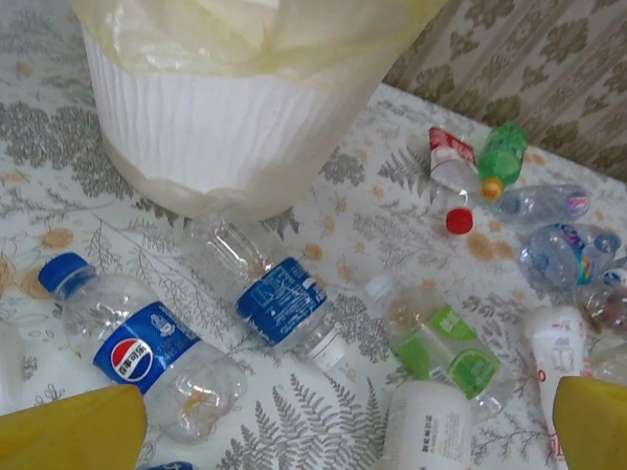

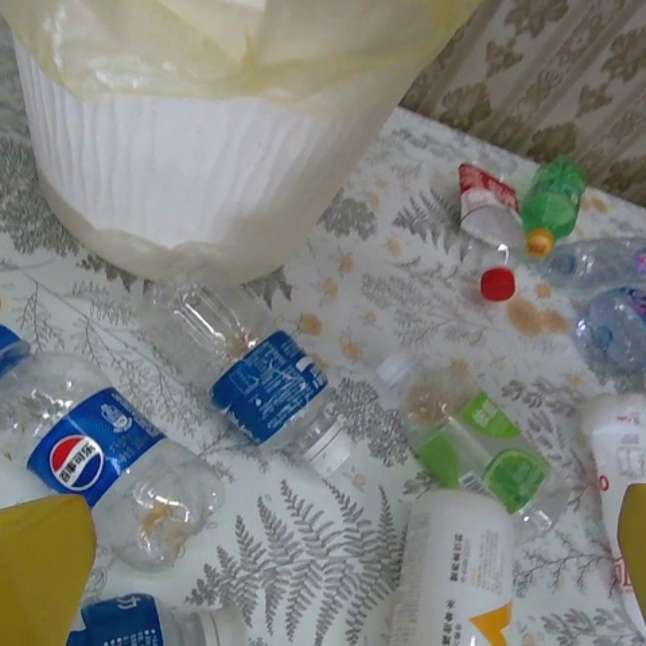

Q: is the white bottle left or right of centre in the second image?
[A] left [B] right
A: B
